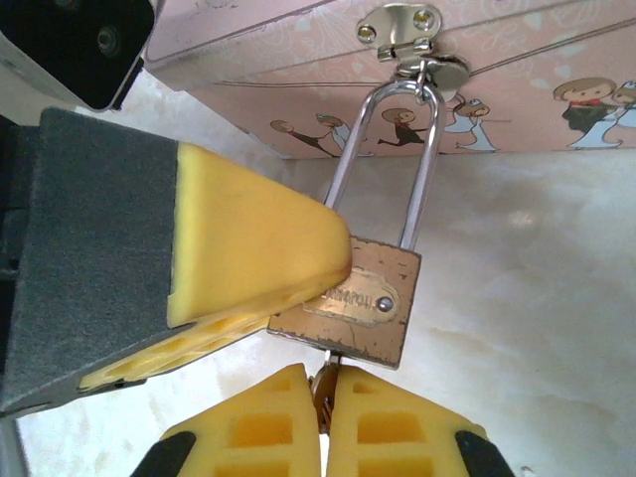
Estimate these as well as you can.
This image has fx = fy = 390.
What horizontal-and-vertical displacement aligns the gripper with the padlock at pixel (348,309)?
1. right 0.6 centimeters / down 2.4 centimeters
2. right 0.6 centimeters / up 2.4 centimeters
-> 2
To aim at the hasp at pixel (407,41), where should the TCP go, across and up or down?
1. right 2.3 centimeters / down 7.6 centimeters
2. left 2.3 centimeters / down 7.6 centimeters
3. left 2.3 centimeters / up 7.6 centimeters
4. right 2.3 centimeters / up 7.6 centimeters
-> 4
Along the approach axis only, how far from the fingertips to the hasp at pixel (407,41)?
1. 6.4 centimeters
2. 4.3 centimeters
-> 2
Sideways and up-down adjustment to point the claw at the key at pixel (323,373)? (Unit: cm)
-> right 0.1 centimeters / up 0.9 centimeters
